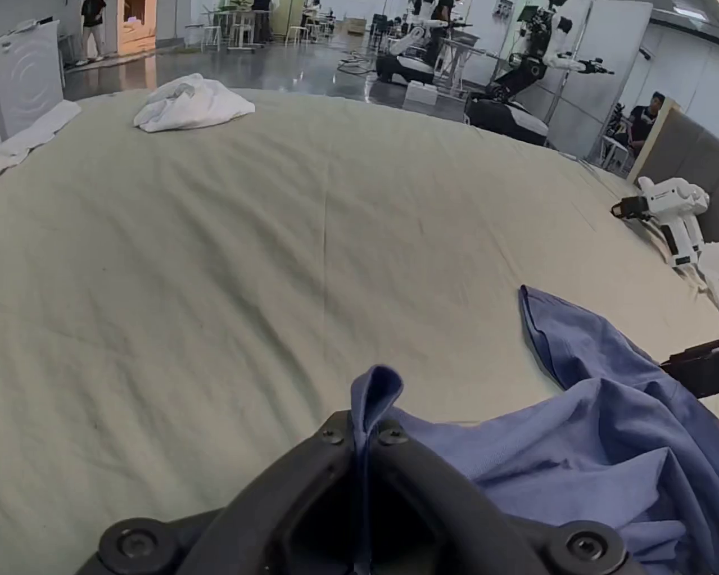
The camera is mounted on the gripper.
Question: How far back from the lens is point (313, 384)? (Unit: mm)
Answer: That's 208 millimetres.

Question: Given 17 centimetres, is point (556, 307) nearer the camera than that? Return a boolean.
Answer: False

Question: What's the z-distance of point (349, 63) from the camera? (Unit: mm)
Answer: About 3887 millimetres from the camera.

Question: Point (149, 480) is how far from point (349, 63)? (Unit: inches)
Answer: It's about 198.6 inches.

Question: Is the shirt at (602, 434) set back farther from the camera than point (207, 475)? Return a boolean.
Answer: True

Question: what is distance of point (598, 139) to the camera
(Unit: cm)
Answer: About 199.0 centimetres.

